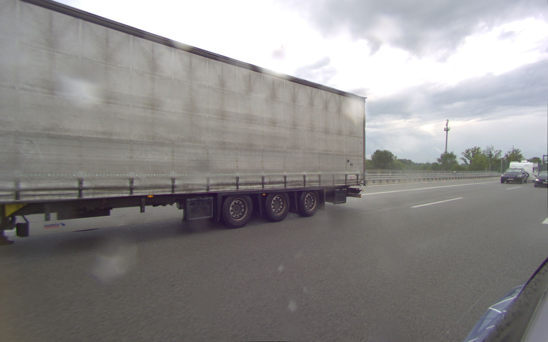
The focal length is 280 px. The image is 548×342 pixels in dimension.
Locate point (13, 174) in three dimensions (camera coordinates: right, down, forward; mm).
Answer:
(-3766, 90, 4150)

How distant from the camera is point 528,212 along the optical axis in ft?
31.2

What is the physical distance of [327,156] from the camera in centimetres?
901

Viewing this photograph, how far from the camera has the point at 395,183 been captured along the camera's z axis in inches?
1023

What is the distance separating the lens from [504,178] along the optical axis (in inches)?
1277

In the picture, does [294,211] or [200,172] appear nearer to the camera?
[200,172]

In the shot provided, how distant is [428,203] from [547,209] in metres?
3.86

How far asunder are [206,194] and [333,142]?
4642 millimetres

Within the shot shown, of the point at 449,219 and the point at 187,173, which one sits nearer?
the point at 187,173

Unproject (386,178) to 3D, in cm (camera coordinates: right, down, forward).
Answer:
(1256, 115, 3054)

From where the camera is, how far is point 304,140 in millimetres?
8190

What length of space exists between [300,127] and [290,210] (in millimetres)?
2287

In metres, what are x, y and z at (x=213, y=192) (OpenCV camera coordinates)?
(-1.36, 0.57, 6.71)

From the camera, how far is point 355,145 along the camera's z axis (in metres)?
10.0

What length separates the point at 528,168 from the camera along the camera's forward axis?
35169 millimetres

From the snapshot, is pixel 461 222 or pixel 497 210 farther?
pixel 497 210

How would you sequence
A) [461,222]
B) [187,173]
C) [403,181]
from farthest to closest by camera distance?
[403,181]
[461,222]
[187,173]

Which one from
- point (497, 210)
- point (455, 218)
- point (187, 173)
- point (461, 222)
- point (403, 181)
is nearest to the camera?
point (187, 173)

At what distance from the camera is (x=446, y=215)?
8.65 meters

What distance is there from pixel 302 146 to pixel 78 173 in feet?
17.8

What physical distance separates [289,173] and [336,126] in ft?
8.46

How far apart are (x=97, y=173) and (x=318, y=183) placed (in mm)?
5867

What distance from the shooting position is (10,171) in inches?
162
